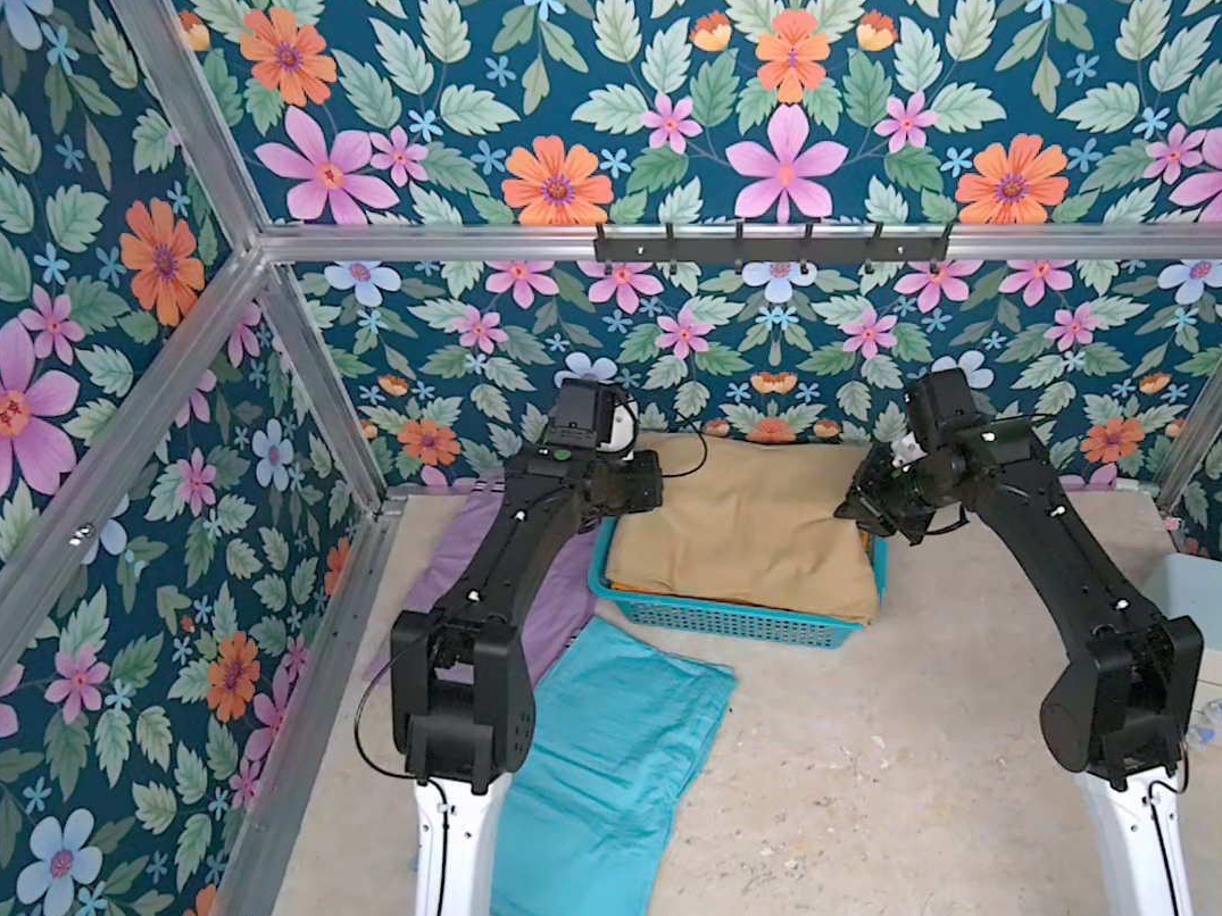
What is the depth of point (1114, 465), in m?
1.242
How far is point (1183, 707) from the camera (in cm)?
63.9
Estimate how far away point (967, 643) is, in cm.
106.7
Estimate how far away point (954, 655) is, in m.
1.050
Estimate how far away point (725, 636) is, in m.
1.051
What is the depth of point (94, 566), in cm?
74.9
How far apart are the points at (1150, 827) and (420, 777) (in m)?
0.562
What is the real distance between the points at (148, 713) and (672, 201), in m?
0.758
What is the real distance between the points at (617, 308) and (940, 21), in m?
0.465
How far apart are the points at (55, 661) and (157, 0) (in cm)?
60.8
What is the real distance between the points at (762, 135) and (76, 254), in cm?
64.6
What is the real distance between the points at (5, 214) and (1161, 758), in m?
0.998
